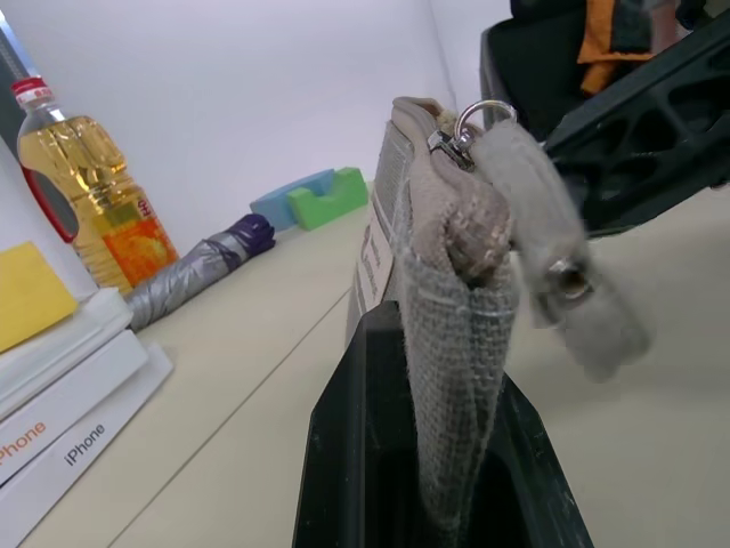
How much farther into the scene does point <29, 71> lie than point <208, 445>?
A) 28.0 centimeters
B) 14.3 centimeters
A) 28.0 centimeters
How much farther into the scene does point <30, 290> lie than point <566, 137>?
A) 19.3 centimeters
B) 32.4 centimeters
A) 19.3 centimeters
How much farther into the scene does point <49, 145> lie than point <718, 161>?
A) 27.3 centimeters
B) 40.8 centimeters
B) 40.8 centimeters
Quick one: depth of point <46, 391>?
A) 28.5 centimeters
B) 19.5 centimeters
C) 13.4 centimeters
A) 28.5 centimeters
